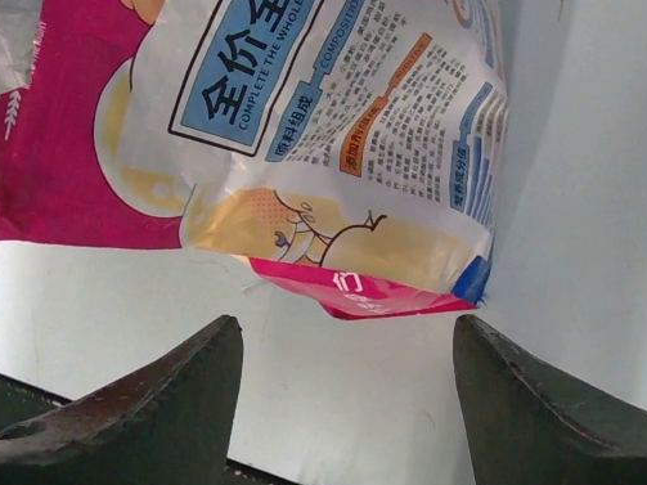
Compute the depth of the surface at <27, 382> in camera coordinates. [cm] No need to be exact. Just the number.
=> 56
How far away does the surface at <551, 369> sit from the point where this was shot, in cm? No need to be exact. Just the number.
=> 10
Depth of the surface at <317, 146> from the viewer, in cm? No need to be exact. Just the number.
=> 22
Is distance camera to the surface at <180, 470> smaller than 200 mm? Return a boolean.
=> True
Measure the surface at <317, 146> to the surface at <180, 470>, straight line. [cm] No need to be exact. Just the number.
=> 15
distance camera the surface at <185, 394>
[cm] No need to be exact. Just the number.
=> 10
